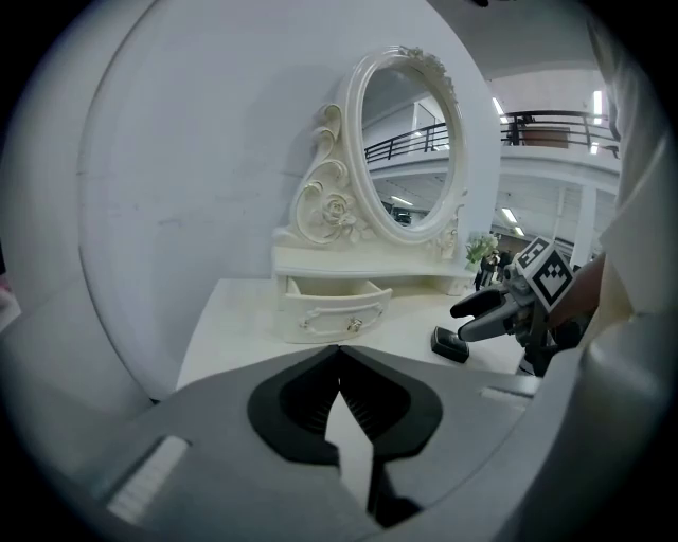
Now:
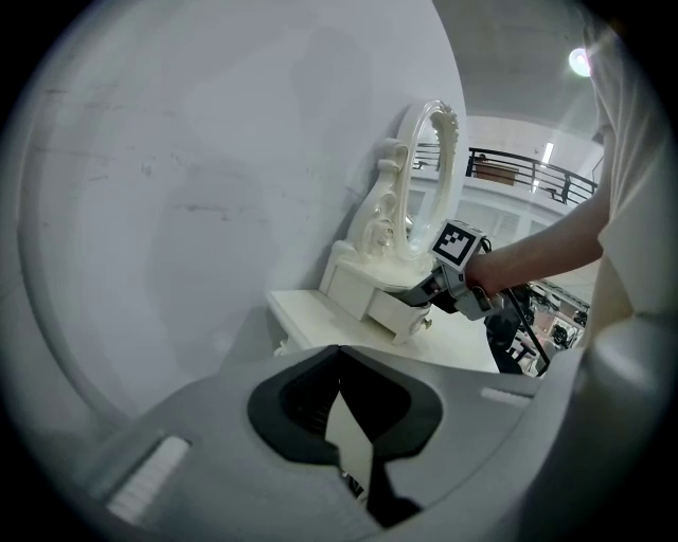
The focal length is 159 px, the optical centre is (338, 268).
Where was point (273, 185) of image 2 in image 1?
[208, 193]
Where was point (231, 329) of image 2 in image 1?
[201, 310]
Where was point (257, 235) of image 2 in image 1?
[204, 234]
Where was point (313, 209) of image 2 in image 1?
[247, 203]
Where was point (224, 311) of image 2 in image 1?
[193, 295]
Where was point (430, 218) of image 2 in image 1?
[446, 194]
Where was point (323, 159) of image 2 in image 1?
[248, 156]
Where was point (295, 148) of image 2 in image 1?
[219, 158]
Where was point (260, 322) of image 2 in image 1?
hidden
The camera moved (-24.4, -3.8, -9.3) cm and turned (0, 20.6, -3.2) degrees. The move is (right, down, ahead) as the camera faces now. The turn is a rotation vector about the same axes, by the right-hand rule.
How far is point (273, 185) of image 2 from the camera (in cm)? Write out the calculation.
Same point in image 1: (208, 193)
Lens distortion: too large to triangulate
Estimated depth ≈ 25.3 cm
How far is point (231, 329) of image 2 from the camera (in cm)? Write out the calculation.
Same point in image 1: (201, 310)
Lens distortion: too large to triangulate
Estimated depth ≈ 28.1 cm
